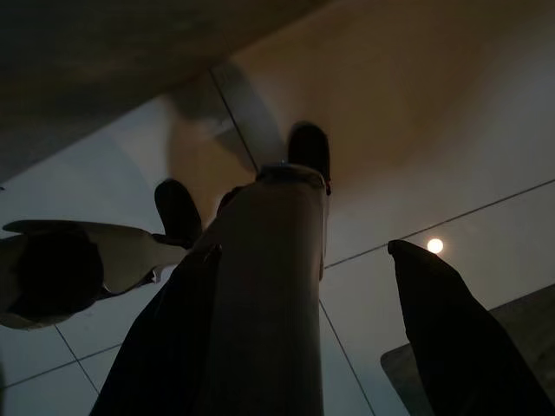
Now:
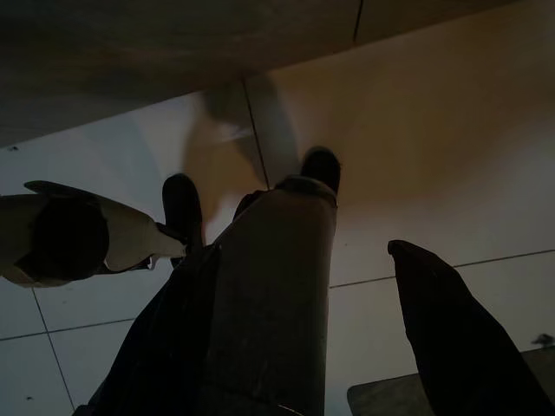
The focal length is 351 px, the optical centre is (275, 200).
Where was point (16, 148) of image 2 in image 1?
[2, 188]
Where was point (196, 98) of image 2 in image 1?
[167, 99]
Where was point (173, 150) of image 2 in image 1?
[157, 157]
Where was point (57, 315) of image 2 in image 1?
[83, 342]
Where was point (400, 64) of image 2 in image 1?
[366, 19]
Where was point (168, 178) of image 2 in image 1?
[158, 186]
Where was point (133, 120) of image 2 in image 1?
[110, 136]
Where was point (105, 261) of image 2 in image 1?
[104, 285]
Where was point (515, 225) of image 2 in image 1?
[517, 161]
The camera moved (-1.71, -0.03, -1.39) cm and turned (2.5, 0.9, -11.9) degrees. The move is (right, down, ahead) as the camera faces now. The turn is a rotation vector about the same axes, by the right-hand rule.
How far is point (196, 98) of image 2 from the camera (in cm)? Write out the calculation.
Match in image 1: (167, 99)
Lens distortion: small
Corrected for the turn = (167, 99) rotated by (-2.5, -0.9, 11.9) degrees = (184, 94)
Parallax in x = 184 - 196 = -12 px
Pixels from centre = 184 - 275 = -91 px
Depth = (focal length × move right - pixels from centre × move ahead) / parallax = (351 × (-1.71) - (-91) × (-1.39)) / (-12) = (-600.21 - 126.49) / (-12) = -726.7 / (-12) = 60.6 cm
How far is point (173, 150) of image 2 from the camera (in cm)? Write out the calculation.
Match in image 1: (157, 157)
Lens distortion: small
Corrected for the turn = (157, 157) rotated by (-2.5, -0.9, 11.9) degrees = (161, 148)
Parallax in x = 161 - 173 = -12 px
Pixels from centre = 161 - 275 = -114 px
Depth = (focal length × move right - pixels from centre × move ahead) / parallax = (351 × (-1.71) - (-114) × (-1.39)) / (-12) = (-600.21 - 158.46) / (-12) = -758.67 / (-12) = 63.2 cm
